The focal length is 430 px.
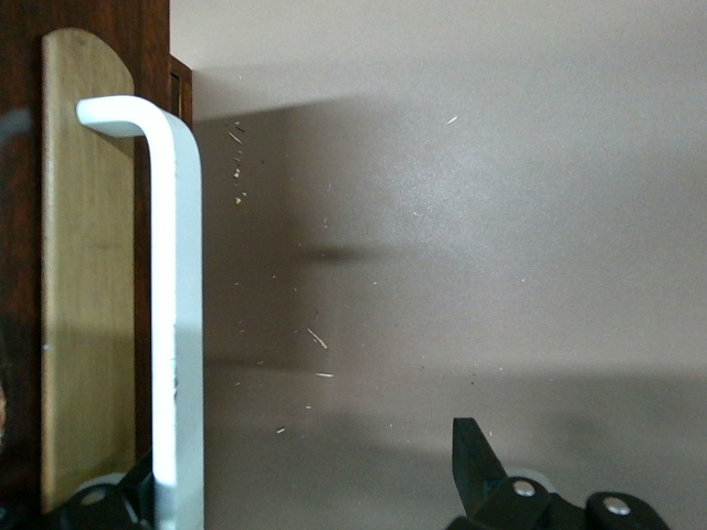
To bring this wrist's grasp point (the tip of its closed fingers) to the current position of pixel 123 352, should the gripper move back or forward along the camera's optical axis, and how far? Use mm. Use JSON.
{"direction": "back", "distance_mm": 29}

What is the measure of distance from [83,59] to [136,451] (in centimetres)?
12.2

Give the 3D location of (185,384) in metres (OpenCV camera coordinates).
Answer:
(-0.047, 0.031, 0.116)

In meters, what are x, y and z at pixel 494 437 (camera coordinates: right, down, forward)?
(0.075, 0.092, 0.234)

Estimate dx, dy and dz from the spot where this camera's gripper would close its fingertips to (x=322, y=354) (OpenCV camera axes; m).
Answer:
(-0.011, -0.010, 0.100)

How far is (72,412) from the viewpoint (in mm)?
118

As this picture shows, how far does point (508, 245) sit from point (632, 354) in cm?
8.1

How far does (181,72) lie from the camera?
0.928 ft

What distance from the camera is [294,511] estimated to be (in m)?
0.270

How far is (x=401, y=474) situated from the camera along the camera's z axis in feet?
0.819

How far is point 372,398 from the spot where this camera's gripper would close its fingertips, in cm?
9.4

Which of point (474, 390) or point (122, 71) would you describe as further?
point (474, 390)

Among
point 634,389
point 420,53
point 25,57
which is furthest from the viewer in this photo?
point 420,53

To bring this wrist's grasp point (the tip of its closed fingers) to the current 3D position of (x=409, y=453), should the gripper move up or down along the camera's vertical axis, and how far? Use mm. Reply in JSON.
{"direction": "down", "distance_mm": 45}

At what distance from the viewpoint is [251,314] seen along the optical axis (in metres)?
0.279

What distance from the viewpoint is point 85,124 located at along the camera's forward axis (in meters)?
0.122

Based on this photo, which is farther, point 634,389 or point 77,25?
point 634,389

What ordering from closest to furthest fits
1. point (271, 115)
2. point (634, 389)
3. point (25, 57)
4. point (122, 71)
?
1. point (25, 57)
2. point (122, 71)
3. point (634, 389)
4. point (271, 115)

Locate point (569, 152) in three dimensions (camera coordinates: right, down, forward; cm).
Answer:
(11.1, -6.1, 22.1)

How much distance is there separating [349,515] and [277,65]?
284 mm

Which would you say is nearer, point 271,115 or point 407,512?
point 407,512

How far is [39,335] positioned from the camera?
0.372ft

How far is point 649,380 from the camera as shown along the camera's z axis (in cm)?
21.1

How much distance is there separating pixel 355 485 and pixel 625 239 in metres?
0.205

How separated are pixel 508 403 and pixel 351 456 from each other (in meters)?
0.098

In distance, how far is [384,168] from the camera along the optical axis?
0.825 feet

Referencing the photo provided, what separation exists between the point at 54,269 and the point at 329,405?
0.598 feet
